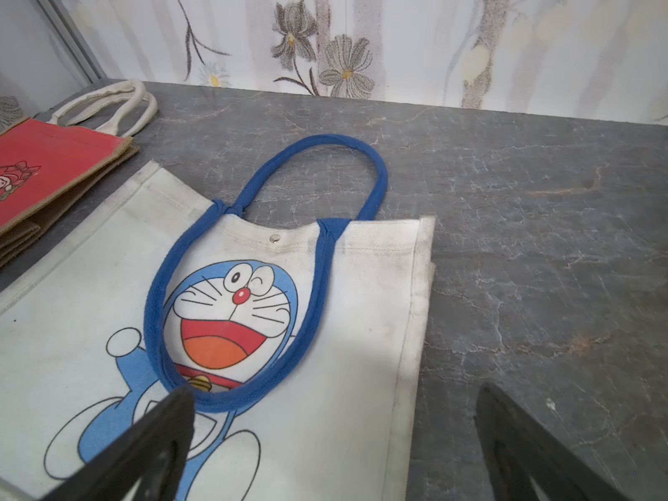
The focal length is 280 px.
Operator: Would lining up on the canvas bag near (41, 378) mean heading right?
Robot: nope
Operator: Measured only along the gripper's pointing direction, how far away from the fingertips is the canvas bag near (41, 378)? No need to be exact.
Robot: 0.09 m.
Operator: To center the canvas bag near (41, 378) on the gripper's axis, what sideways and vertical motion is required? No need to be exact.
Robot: 0.23 m left, 0.10 m down.
